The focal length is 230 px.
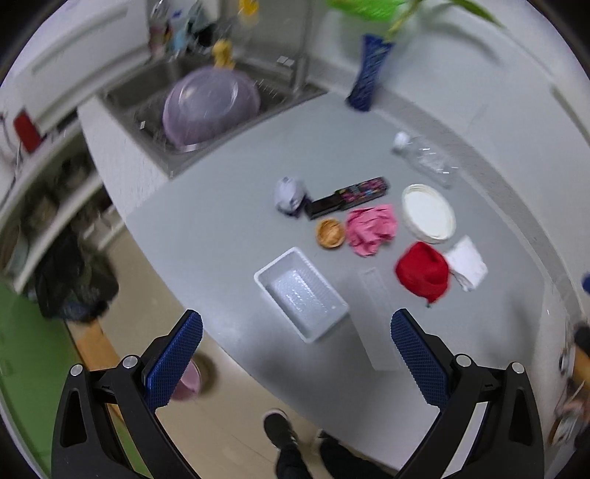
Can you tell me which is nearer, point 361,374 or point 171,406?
point 361,374

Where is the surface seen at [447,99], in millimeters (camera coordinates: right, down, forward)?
(302, -304, 303)

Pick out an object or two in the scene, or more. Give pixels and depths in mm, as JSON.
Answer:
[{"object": "tray", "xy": [301, 293], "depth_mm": 235}, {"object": "pink bin", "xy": [188, 380], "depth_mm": 809}]

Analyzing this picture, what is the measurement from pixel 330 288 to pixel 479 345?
0.255 m

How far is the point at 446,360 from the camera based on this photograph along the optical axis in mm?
64

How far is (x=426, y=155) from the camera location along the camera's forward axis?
1.225 ft

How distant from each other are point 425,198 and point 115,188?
493 mm

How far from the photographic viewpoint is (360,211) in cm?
24.9

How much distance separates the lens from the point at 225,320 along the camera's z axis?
0.217 meters

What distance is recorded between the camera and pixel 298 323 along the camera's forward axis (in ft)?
0.727

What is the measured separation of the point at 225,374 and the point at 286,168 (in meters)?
0.938

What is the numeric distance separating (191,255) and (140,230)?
3.49 inches

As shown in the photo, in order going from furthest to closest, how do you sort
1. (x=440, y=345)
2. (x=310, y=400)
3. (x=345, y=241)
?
1. (x=345, y=241)
2. (x=310, y=400)
3. (x=440, y=345)

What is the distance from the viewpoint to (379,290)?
0.248 metres

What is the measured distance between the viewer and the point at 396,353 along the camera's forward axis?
220 millimetres

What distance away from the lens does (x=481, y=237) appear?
1.009 feet

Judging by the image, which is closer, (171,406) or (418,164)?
(418,164)

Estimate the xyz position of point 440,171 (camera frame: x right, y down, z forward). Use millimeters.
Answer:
(274, -152, 354)
